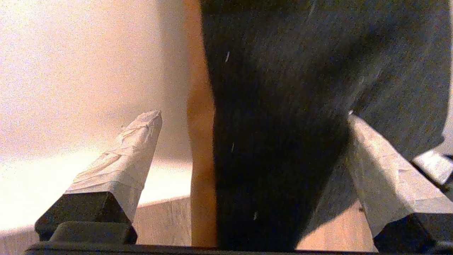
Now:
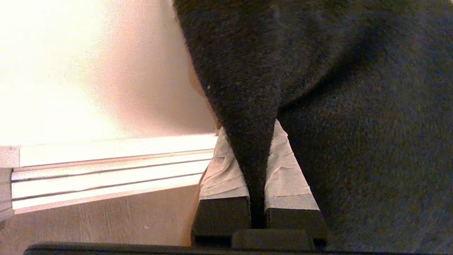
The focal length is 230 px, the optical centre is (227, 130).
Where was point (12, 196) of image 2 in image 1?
out of view
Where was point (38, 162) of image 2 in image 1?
out of view
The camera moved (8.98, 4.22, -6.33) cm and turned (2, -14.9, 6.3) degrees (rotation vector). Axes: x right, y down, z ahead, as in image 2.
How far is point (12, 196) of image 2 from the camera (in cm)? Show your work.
Same point in image 1: out of view, so can't triangulate
Depth by eye ≈ 50.3 cm
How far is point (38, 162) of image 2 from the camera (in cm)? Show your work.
Same point in image 1: out of view, so can't triangulate
Depth by eye ≈ 53.4 cm
